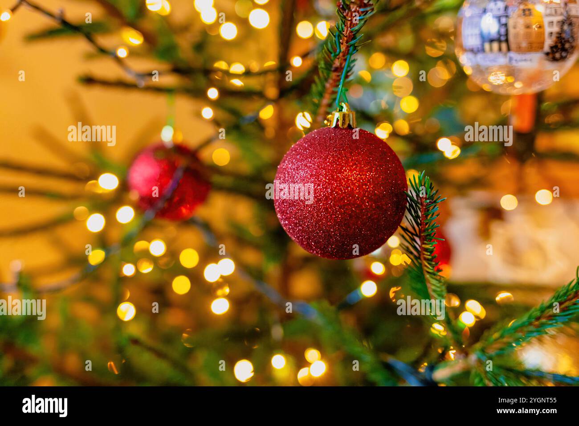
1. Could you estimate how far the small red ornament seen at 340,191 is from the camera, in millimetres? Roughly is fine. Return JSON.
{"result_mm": 245}
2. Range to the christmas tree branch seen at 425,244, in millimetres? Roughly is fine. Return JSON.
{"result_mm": 264}
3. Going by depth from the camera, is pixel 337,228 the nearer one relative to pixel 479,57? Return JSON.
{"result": true}
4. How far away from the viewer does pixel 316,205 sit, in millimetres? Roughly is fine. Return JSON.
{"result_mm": 249}
